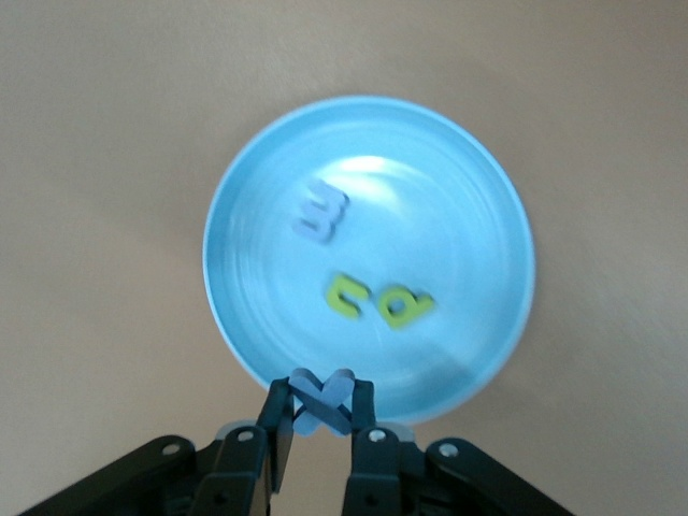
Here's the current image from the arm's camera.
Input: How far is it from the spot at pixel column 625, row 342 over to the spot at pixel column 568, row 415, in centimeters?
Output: 5.8 cm
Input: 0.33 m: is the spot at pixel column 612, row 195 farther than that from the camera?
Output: nope
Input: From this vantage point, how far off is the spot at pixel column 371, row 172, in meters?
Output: 0.256 m
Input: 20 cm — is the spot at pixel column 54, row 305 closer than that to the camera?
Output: nope
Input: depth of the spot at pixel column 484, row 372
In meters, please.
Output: 0.246 m
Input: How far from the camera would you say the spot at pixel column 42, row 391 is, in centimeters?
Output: 34.1 cm
